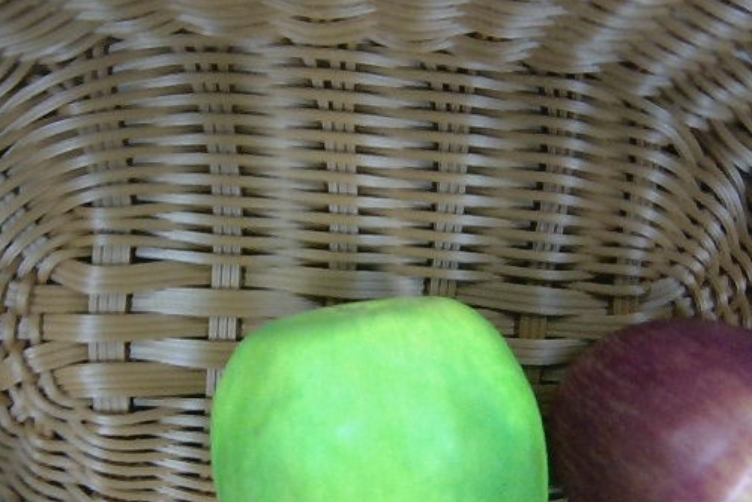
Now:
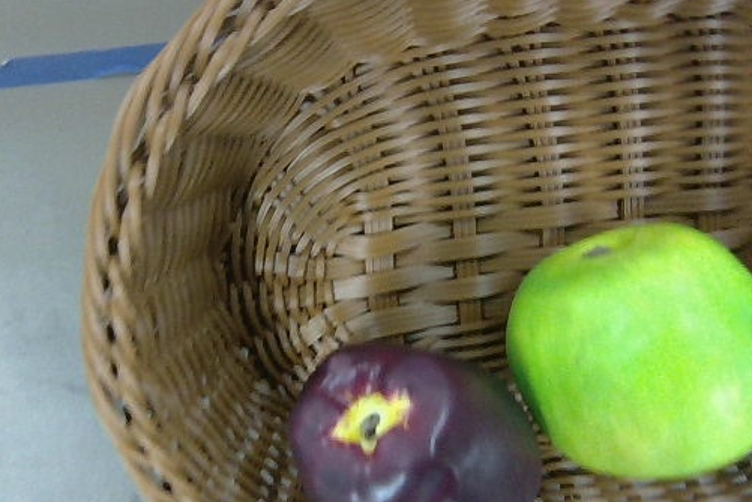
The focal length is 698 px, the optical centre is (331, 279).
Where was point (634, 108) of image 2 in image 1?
[460, 170]
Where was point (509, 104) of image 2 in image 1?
[303, 133]
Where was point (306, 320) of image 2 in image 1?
[2, 359]
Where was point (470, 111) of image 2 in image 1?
[251, 132]
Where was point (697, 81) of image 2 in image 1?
[542, 153]
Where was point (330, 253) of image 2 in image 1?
[44, 277]
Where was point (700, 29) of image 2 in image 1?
[556, 89]
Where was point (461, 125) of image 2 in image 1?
[237, 147]
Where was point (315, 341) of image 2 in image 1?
[12, 387]
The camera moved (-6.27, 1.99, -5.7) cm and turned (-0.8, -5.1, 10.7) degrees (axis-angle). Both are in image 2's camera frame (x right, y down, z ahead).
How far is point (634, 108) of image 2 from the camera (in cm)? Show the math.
Same point in image 1: (460, 170)
Lens distortion: small
With the camera's turn undone = (460, 170) rotated by (0.8, 5.1, -10.7) degrees = (501, 129)
Disparity in x = 501 - 634 = -133 px
Pixels from centre = 501 - 331 = 170 px
Depth = (focal length × move right - pixels from centre × move ahead) / disparity = (698 × (-6.27) - 170 × (-5.7)) / (-133) = (-4376.46 - (-969)) / (-133) = -3407.46 / (-133) = 25.6 cm
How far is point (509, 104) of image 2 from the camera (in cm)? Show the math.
Same point in image 1: (303, 133)
Lens distortion: small
With the camera's turn undone = (303, 133) rotated by (0.8, 5.1, -10.7) degrees = (337, 125)
Disparity in x = 337 - 509 = -172 px
Pixels from centre = 337 - 331 = 6 px
Depth = (focal length × move right - pixels from centre × move ahead) / disparity = (698 × (-6.27) - 6 × (-5.7)) / (-172) = (-4376.46 - (-34.2)) / (-172) = -4342.26 / (-172) = 25.2 cm
